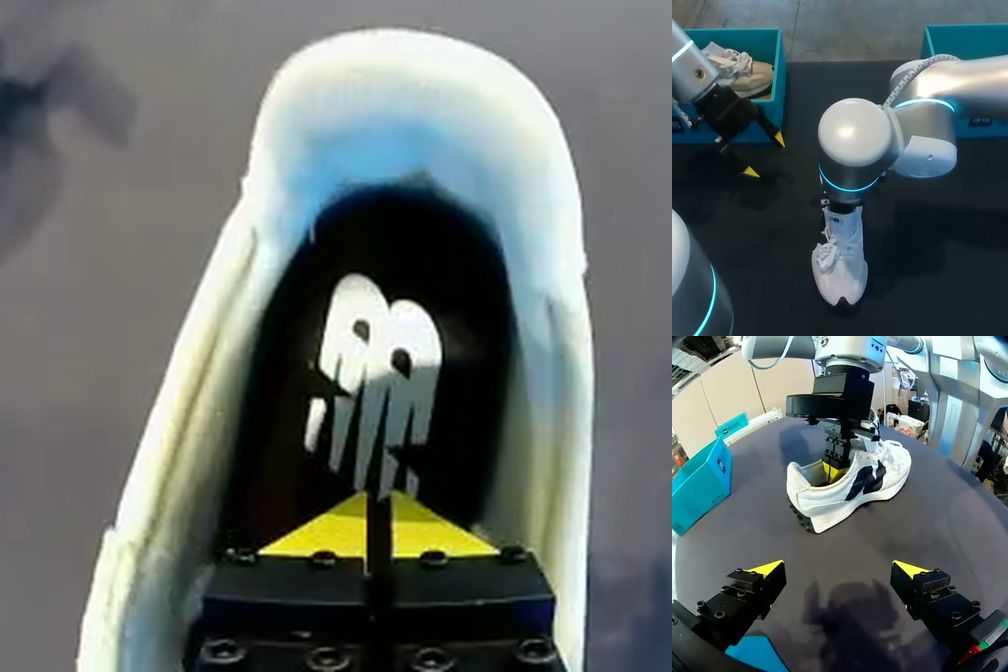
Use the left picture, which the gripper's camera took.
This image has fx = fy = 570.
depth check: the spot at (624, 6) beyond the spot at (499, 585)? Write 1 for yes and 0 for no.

1

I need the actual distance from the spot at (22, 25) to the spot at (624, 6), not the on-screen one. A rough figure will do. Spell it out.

Three hundred millimetres.

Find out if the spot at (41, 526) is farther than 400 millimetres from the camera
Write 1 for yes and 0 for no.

0

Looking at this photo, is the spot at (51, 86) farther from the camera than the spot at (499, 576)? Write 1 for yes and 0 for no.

1

